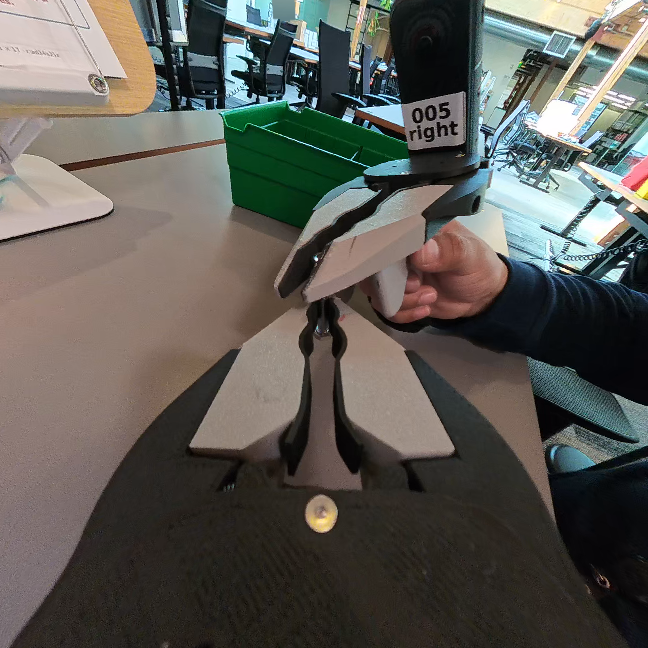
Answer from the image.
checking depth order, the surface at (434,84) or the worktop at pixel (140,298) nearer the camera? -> Looks like the surface at (434,84).
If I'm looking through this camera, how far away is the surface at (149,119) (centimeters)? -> I'd say 52.5 centimeters.
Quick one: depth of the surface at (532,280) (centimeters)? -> The surface at (532,280) sits about 22.7 centimeters away.
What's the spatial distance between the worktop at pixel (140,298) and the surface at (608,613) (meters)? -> Estimated: 0.426 meters.
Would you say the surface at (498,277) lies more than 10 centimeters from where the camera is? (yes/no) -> Yes
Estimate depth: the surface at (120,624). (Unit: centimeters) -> 3.8 centimeters.
